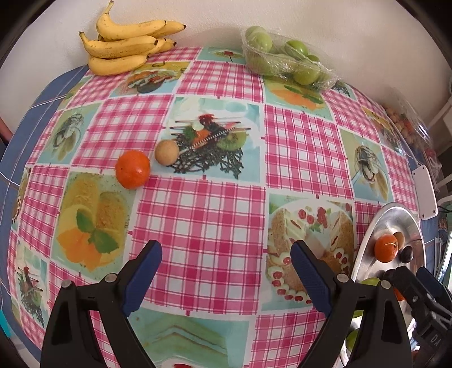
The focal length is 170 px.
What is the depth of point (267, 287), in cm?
13.8
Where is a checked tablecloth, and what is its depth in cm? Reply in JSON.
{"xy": [198, 226], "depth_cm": 15.4}
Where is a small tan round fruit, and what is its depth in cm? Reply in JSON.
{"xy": [167, 152], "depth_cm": 15.6}
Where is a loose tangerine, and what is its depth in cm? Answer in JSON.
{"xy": [132, 169], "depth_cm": 13.7}
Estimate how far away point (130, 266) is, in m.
0.076
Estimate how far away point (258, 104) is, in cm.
21.2
